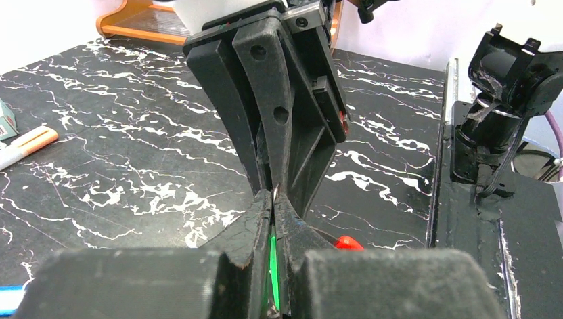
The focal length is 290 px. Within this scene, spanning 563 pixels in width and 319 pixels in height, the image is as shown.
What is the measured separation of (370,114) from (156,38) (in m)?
0.450

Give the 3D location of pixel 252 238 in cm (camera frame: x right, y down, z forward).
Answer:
(-0.9, 2.3, 8.4)

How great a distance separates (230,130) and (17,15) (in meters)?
0.593

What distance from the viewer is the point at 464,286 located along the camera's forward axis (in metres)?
0.031

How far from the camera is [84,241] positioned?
0.890ft

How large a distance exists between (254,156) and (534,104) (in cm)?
33.2

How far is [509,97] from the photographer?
325mm

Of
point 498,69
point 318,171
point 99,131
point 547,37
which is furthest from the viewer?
point 99,131

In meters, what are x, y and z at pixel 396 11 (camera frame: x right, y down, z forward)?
(0.241, -0.310, 0.612)

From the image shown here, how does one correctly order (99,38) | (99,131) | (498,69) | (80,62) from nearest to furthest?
(498,69)
(99,131)
(80,62)
(99,38)

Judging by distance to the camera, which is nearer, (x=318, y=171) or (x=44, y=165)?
(x=318, y=171)

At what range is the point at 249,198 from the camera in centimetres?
32.2

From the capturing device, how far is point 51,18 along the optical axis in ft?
1.802

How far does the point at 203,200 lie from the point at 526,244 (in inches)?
13.24

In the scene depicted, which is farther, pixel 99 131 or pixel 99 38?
pixel 99 38

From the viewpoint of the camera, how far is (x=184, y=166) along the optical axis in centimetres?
35.3

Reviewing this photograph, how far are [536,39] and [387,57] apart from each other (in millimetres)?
394

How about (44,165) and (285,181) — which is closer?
(285,181)

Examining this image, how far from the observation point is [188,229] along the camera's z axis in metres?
0.288

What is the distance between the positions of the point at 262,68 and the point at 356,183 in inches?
9.45

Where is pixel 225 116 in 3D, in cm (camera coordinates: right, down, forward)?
(-3.1, -2.4, 16.4)

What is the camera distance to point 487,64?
13.45 inches

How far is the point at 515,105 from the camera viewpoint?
32.9cm
